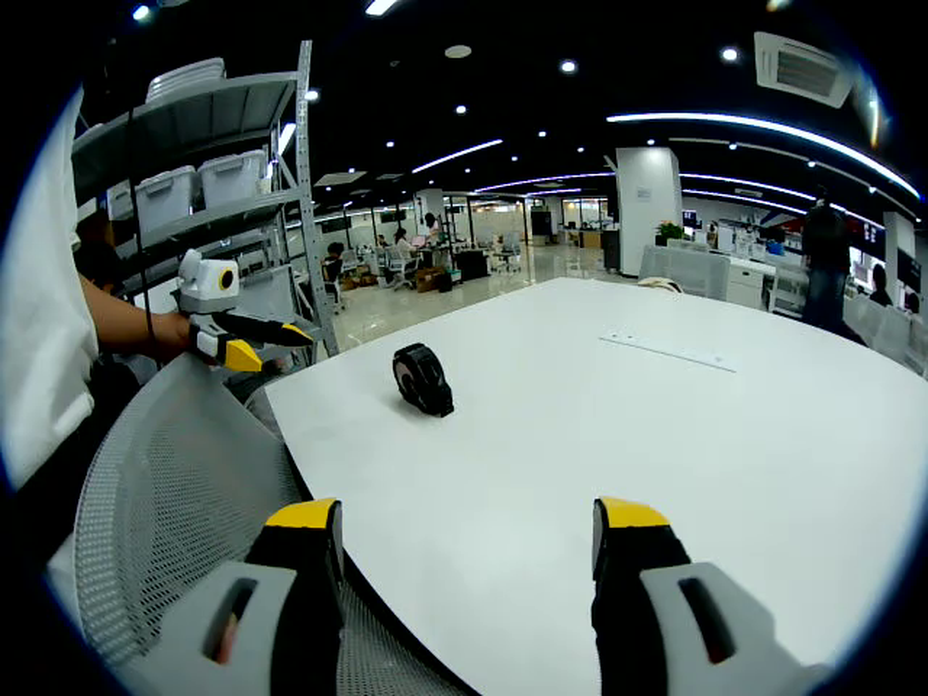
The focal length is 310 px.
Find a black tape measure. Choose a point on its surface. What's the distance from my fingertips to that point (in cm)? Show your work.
Where the fingertips would meet: at (478, 498), depth ≈ 12.5 cm
Black tape measure: at (416, 370), depth ≈ 39.7 cm
Forward = object depth − fingertip depth = 39.7 − 12.5 = 27.2 cm
Right of the fingertips ≈ -7.2 cm
Down from the fingertips ≈ -4.6 cm
Distance = √(forward² + right² + down²) = √(27.2² + (-7.2)² + (-4.6)²) = 28.5 cm
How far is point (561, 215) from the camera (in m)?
5.595
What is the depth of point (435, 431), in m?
0.378
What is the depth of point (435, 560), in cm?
21.0
